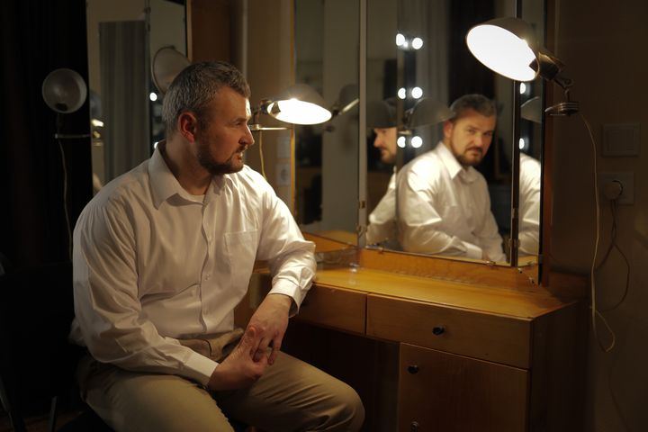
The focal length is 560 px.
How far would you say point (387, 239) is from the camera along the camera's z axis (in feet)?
7.00

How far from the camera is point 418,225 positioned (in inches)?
80.6

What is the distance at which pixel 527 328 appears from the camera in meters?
1.40

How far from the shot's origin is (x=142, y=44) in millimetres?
2561

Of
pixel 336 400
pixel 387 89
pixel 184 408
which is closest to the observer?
pixel 184 408

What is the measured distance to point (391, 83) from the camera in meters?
2.12

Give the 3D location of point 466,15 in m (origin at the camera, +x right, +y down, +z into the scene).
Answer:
(0.49, -0.68, 1.90)

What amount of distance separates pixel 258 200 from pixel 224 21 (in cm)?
128

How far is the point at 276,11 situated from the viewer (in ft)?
8.27

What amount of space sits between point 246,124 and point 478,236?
0.86m

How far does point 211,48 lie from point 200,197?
4.12ft

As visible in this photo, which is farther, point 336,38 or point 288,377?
point 336,38

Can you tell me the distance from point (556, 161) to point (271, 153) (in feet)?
4.11

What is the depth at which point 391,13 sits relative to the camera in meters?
2.11

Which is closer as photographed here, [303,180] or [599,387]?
[599,387]

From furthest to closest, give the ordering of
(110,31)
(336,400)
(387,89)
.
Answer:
(110,31) → (387,89) → (336,400)

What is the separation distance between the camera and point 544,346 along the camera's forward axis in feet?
4.85

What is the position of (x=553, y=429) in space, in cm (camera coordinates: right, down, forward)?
(64, 60, 156)

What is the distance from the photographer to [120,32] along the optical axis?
2533 millimetres

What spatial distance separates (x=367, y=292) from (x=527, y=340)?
50 cm

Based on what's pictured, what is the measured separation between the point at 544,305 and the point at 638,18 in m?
0.84

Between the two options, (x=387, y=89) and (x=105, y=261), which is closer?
(x=105, y=261)

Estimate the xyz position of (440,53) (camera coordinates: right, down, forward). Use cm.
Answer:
(41, -58, 198)
